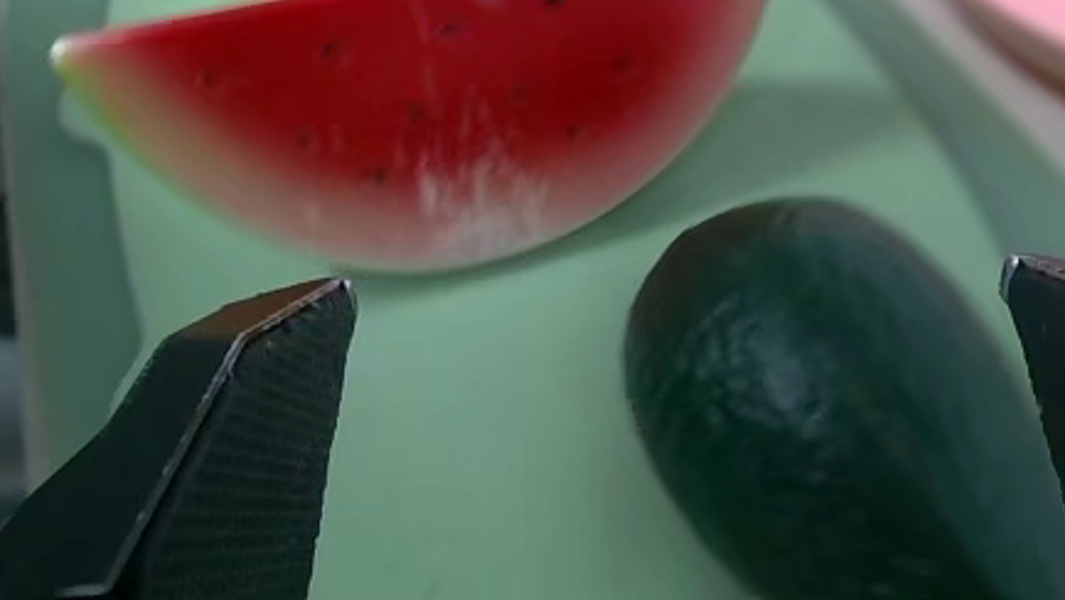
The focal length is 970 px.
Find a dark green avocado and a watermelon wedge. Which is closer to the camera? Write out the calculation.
Dark green avocado: pixel (842, 436), depth ≈ 12.1 cm
Watermelon wedge: pixel (448, 116), depth ≈ 18.9 cm
Depths: 12.1 < 18.9
Answer: dark green avocado
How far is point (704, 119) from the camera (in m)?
0.210
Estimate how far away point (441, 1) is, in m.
0.178
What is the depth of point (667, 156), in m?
0.208
